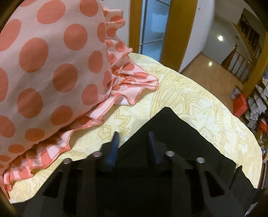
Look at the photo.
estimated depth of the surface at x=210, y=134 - 129 millimetres
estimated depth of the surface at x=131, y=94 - 156 millimetres
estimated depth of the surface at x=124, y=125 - 136 millimetres
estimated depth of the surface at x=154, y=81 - 191 millimetres
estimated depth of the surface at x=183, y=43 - 917 millimetres
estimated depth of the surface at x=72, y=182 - 49 millimetres
